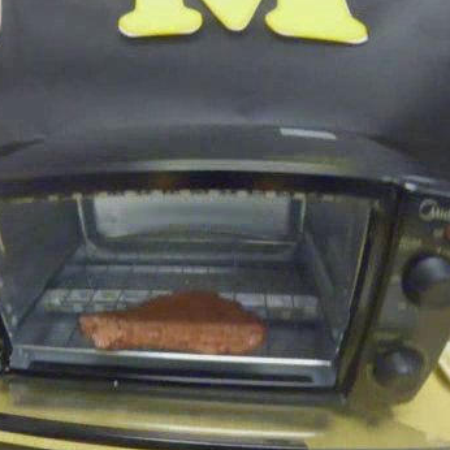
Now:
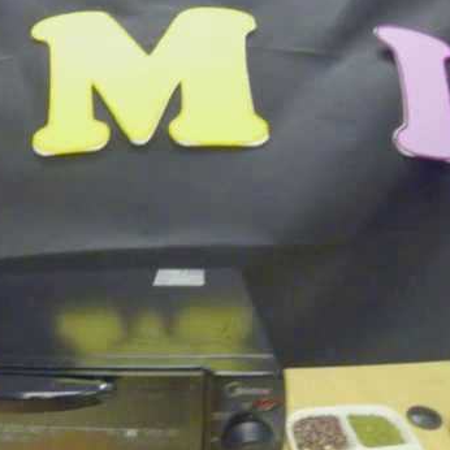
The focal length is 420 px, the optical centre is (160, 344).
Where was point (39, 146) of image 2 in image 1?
[126, 28]
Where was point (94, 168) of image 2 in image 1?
[185, 52]
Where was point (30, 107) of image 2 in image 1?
out of view
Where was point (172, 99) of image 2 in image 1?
out of view
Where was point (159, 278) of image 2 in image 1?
[285, 131]
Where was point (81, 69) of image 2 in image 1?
out of view
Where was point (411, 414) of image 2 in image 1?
out of view
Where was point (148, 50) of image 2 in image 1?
out of view
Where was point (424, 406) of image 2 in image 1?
out of view
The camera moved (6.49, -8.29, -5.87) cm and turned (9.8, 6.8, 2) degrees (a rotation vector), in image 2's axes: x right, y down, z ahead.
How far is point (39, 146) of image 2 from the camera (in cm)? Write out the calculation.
In image 1: (126, 28)
Lens distortion: too large to triangulate
Depth by eye ≈ 54.5 cm
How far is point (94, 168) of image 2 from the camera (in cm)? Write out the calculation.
In image 1: (185, 52)
Lens distortion: too large to triangulate
Depth by eye ≈ 56.3 cm
